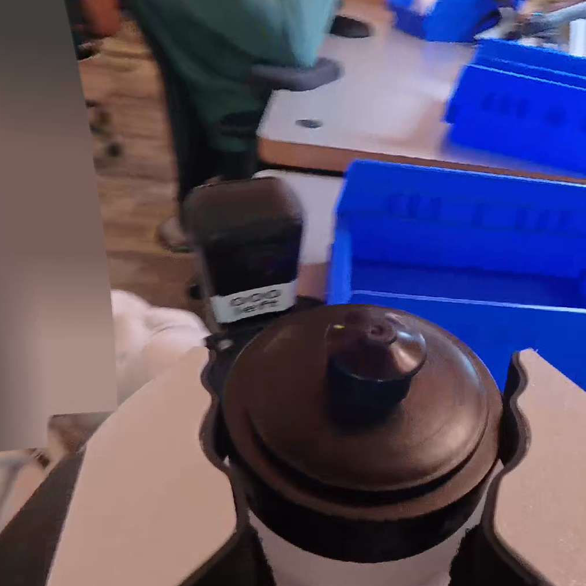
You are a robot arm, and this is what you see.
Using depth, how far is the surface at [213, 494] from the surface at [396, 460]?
Somewhere around 3.6 centimeters.
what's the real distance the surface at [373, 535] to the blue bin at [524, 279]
About 48.9 centimeters, straight-line.
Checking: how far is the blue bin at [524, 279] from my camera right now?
It's roughly 50.2 centimeters from the lens.
